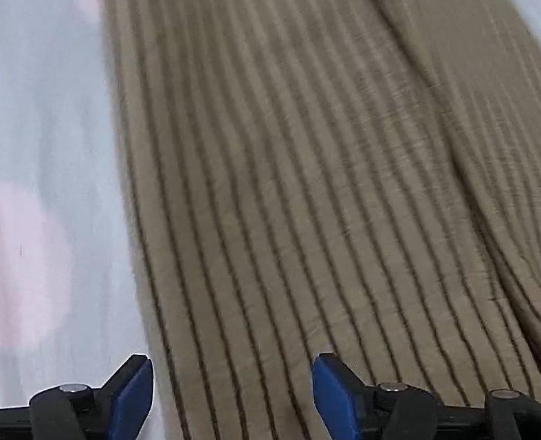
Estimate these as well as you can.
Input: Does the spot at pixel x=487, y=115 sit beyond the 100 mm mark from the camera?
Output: yes
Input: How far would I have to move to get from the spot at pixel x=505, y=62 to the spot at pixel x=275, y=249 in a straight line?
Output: about 22.1 cm
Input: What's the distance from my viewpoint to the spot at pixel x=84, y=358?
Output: about 18.2 cm
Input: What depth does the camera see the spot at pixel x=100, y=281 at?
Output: about 19.6 cm
